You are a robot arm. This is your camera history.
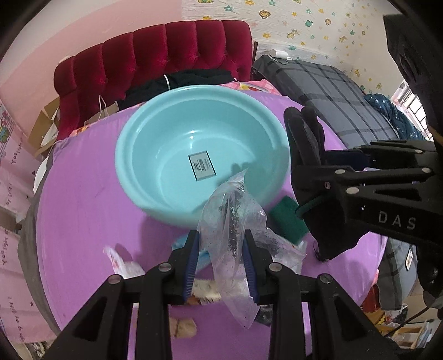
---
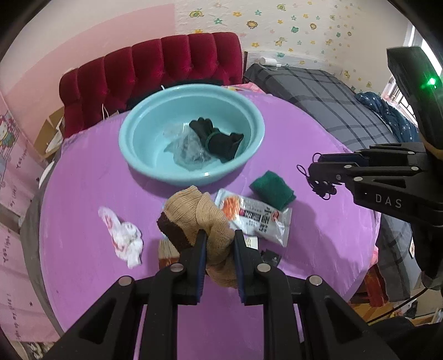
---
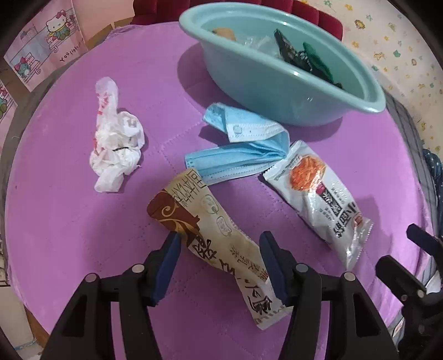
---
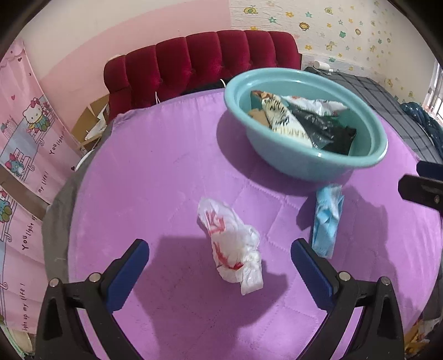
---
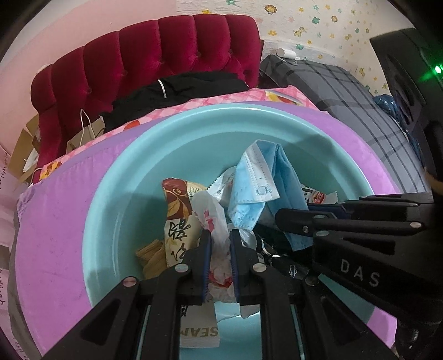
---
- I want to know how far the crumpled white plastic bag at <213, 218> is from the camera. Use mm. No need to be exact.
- 110 mm
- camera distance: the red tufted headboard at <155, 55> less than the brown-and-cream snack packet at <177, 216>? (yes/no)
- no
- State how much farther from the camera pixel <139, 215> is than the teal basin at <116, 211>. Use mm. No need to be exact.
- 21 mm
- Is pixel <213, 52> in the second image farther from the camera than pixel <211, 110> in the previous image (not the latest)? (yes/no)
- yes
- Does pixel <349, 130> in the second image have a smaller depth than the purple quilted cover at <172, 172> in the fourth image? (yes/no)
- no
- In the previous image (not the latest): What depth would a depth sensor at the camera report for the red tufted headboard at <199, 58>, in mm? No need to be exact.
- 735 mm
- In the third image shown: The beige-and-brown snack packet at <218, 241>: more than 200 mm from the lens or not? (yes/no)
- no
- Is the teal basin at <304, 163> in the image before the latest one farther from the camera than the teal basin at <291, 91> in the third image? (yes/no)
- yes
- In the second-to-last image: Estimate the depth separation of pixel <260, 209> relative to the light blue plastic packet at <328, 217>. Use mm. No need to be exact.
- 49 mm
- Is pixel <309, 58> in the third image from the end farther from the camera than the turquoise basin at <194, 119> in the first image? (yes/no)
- no
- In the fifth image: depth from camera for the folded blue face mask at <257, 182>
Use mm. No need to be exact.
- 119 mm
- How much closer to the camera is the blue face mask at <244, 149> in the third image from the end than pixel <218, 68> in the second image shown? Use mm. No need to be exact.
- 772 mm
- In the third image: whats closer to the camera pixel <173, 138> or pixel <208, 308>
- pixel <208, 308>
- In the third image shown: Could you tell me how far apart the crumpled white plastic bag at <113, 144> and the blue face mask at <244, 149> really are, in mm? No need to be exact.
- 106 mm
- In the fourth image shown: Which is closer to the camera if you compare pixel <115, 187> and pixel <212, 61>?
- pixel <115, 187>
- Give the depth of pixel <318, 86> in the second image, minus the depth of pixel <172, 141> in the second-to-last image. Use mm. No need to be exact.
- 770 mm
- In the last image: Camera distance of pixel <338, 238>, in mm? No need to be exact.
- 60 mm
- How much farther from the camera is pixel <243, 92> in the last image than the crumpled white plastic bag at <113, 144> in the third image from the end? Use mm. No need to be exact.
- 232 mm
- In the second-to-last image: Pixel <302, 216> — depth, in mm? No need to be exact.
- 205 mm
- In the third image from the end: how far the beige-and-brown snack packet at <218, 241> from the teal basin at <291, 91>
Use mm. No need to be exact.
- 119 mm
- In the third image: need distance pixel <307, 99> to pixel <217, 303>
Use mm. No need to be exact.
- 175 mm
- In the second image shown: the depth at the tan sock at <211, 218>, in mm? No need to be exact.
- 115 mm
